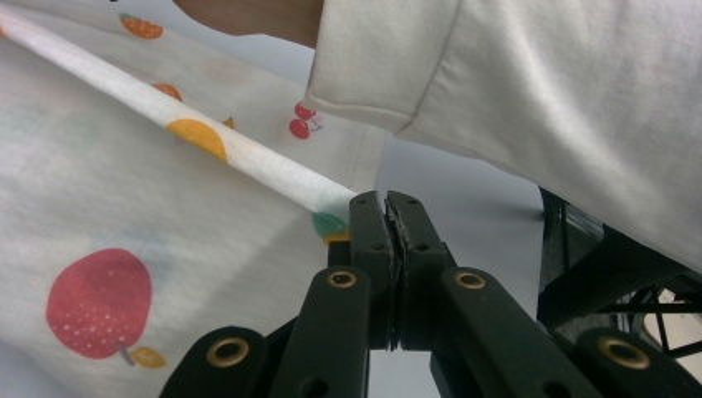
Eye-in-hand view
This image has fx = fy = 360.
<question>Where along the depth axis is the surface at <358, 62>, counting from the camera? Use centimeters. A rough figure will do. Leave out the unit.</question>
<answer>13</answer>
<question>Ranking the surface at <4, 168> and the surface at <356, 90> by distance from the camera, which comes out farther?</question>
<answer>surface at <4, 168></answer>
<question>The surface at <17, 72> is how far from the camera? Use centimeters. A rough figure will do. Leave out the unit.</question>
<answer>18</answer>
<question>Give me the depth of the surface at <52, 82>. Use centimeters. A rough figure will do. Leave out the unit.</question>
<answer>19</answer>
